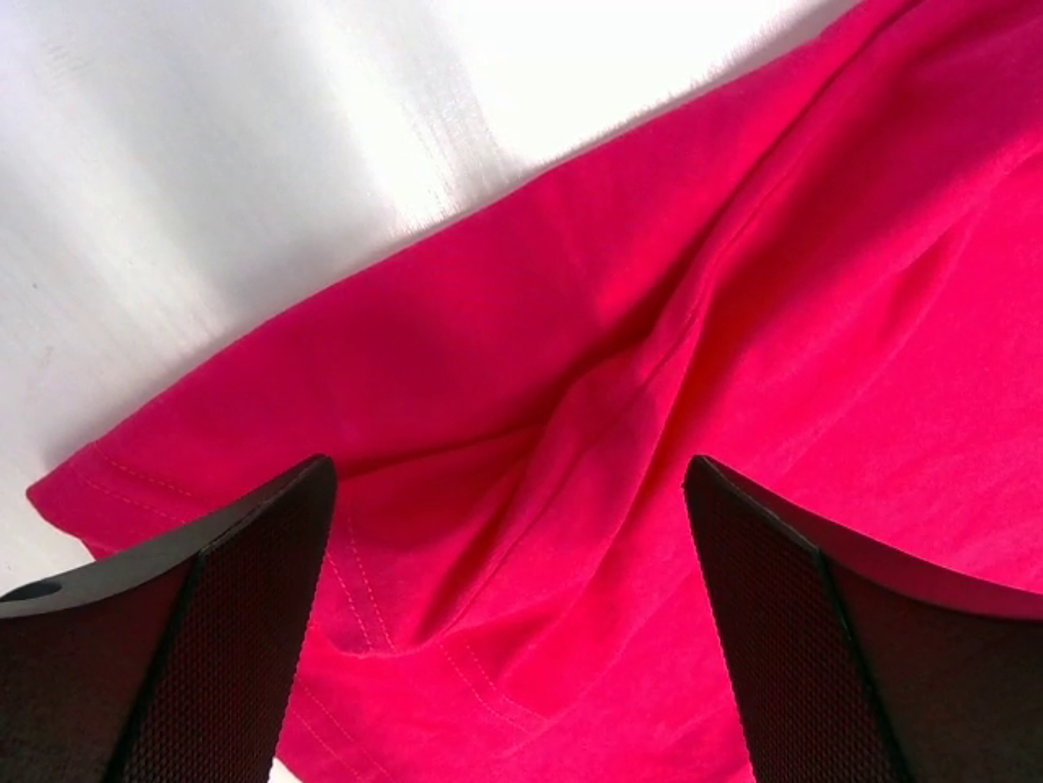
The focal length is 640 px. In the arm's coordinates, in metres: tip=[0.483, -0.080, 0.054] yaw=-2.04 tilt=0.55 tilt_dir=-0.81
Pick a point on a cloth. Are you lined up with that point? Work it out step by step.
Cloth: pixel (779, 281)
Where the gripper would land: (490, 429)
Gap right in the image: about 0.070 m
Gap up in the image: about 0.041 m
Image right, in the arm's axes = (cos(yaw), sin(yaw)) = (cos(-2.04), sin(-2.04)) = (-0.452, -0.892)
Image up, in the arm's axes = (-sin(yaw), cos(yaw)) = (0.892, -0.452)
Move = gap right * image right + gap up * image up = 0.070 * (-0.452, -0.892) + 0.041 * (0.892, -0.452) = (0.005, -0.081) m
Goal = tip + move = (0.483, -0.080) + (0.005, -0.081) = (0.488, -0.161) m
Distance to move = sqrt(0.005^2 + (-0.081)^2) = 0.081 m
Lined up (within 0.02 m)? 0.081 >= 0.02, so no
